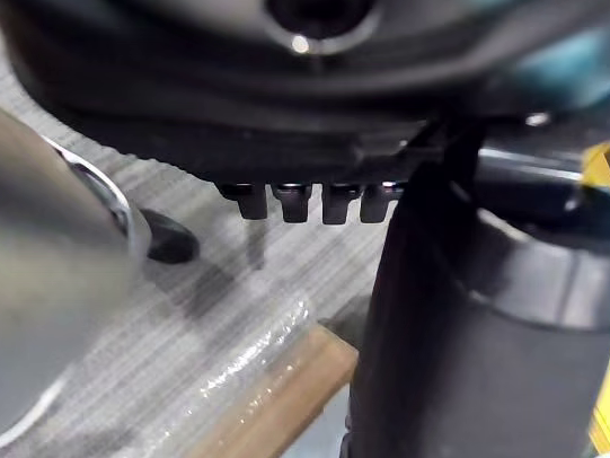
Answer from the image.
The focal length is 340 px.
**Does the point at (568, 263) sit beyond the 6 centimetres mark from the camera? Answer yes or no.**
No

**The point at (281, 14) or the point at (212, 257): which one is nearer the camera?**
The point at (281, 14)

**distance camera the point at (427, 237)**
5.1 centimetres

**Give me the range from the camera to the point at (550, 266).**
4.2 centimetres

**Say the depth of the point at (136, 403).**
55.4 centimetres

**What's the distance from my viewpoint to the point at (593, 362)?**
4.2 centimetres

